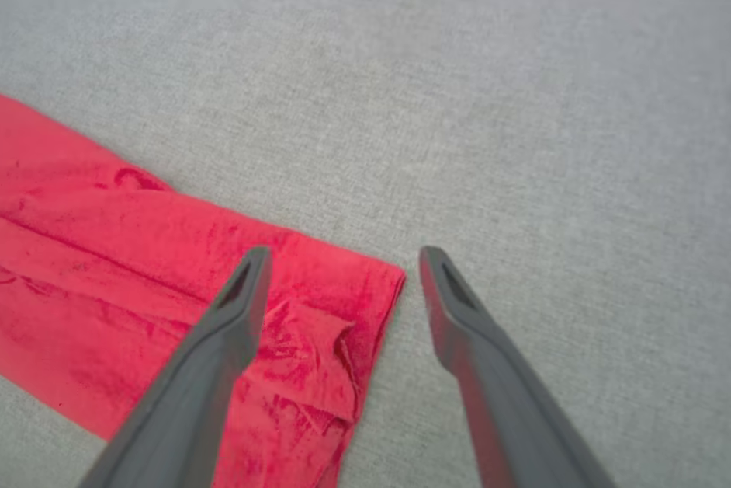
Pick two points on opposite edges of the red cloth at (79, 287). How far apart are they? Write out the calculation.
True span ≈ 13.5 cm
Opposite edges: (33, 394), (133, 166)
Span in pixels = √((133 - 33)² + (394 - 166)²) = 249 px
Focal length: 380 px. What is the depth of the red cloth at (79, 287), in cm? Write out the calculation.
Depth = focal length · true span / span in pixels = 380 · 13.5 / 249 = 20.6 cm
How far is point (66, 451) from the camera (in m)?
0.19
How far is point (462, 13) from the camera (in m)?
0.26
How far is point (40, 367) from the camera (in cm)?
19.8
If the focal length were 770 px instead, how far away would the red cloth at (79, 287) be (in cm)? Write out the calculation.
Depth = focal length · true span / span in pixels = 770 · 13.5 / 249 = 41.7 cm
